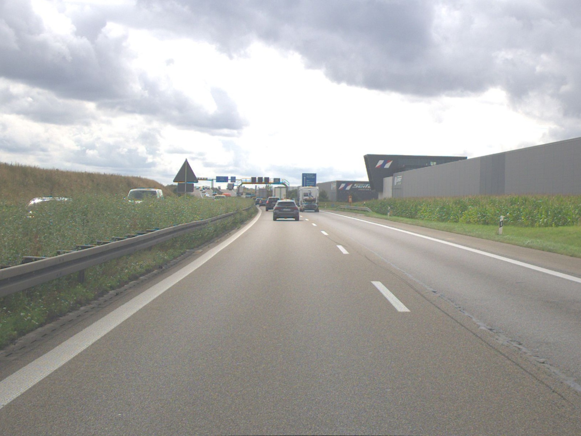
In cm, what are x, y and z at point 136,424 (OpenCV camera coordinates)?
(-104, 139, 842)

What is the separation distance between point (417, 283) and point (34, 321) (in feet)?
31.9

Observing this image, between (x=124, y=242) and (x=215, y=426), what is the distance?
13891 mm

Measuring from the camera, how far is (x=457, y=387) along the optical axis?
1013 cm

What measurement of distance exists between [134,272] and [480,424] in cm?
1440

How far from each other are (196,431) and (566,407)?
2.80 metres

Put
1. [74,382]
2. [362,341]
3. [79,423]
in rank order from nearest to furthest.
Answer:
[79,423] < [74,382] < [362,341]

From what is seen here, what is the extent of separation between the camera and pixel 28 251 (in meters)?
16.3

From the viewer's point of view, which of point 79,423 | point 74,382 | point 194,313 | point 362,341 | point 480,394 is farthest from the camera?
point 194,313

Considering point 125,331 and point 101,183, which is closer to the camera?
point 125,331

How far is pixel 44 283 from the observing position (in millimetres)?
14673

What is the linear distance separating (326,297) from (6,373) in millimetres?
8723

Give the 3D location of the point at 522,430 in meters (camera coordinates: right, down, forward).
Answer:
(1.55, 1.41, 8.28)

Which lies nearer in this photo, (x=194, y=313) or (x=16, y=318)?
(x=16, y=318)

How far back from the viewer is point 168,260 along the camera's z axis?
1102 inches

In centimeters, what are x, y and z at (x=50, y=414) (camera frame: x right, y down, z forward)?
(-170, 138, 883)

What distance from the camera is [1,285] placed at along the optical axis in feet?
42.1

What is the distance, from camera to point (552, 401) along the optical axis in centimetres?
942

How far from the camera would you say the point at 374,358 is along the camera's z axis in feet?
39.1

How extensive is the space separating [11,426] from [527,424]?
3481mm

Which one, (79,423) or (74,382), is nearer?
(79,423)

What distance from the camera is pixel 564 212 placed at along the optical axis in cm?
6249

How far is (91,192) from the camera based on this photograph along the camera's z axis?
96.5ft
